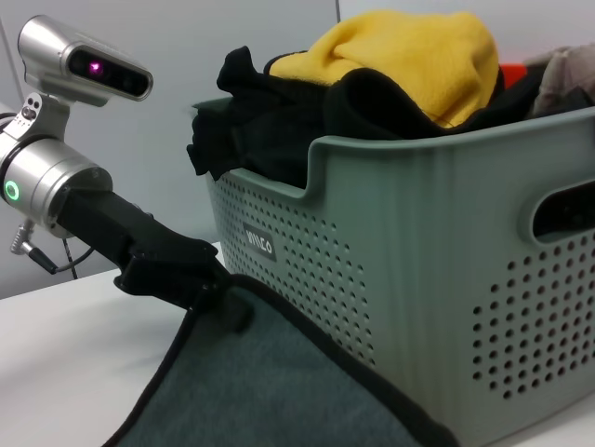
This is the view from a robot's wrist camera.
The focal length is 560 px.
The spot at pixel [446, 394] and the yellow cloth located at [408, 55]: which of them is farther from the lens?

yellow cloth located at [408, 55]

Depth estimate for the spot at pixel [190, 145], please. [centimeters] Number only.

44.4

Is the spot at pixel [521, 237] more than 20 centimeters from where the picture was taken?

yes

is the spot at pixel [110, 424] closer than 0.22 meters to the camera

no

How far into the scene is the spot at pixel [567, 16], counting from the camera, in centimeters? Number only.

50.9

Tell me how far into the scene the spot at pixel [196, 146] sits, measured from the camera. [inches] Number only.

17.2

